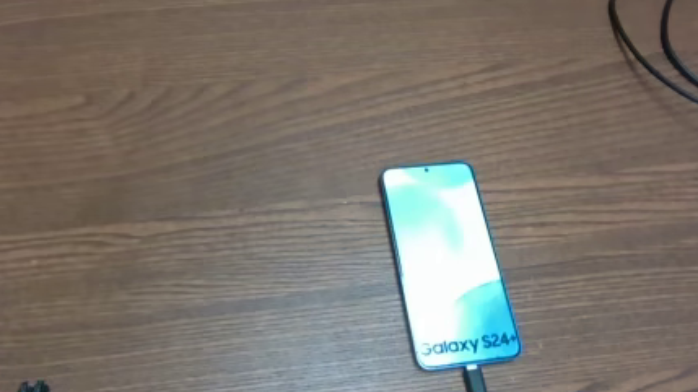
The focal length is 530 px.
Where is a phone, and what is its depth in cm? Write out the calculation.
Position in the image: (449, 278)
Edges: (429, 166), (471, 364)
Apparent size = √((471 − 429)² + (364 − 166)²) = 202 px
Actual size ≈ 15.4 cm
Depth = focal length × actual size / apparent size = 530 × 15.4 / 202 = 40.4 cm
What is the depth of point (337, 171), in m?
0.42
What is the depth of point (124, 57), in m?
0.45
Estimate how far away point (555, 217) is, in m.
0.42
